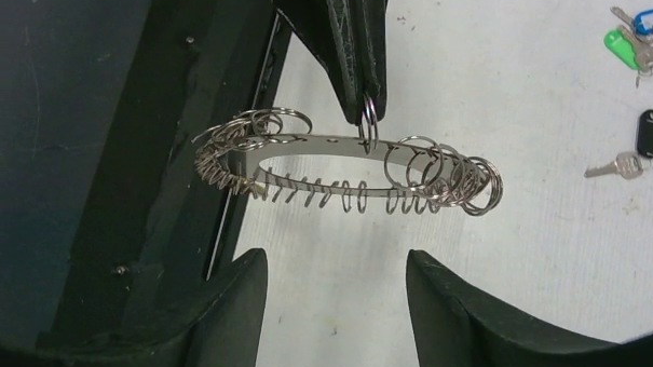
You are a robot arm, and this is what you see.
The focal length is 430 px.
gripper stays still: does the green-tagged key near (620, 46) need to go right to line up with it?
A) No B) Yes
A
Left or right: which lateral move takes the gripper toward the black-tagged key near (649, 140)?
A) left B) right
B
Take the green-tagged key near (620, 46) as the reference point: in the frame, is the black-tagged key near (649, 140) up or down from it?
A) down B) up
A
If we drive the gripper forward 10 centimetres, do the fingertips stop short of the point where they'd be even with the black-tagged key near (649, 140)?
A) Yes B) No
A
